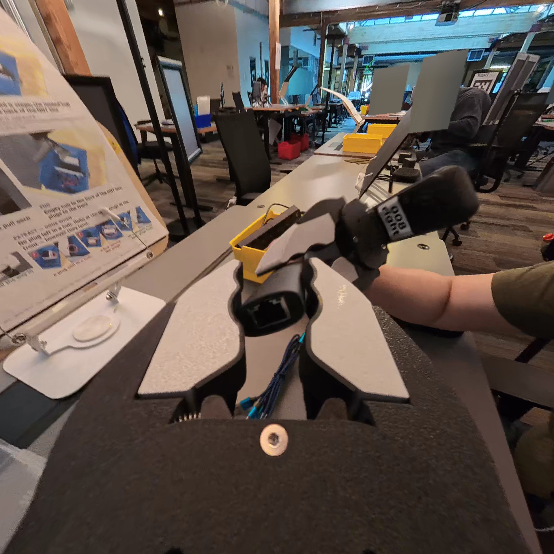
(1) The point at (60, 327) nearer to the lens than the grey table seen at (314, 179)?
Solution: yes
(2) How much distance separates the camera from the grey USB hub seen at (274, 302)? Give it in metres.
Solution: 0.093 m
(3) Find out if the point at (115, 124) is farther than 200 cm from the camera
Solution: no
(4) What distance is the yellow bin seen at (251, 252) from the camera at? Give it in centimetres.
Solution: 49.7 cm
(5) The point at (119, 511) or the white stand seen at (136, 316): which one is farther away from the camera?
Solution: the white stand seen at (136, 316)
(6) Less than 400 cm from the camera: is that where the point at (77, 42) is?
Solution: yes
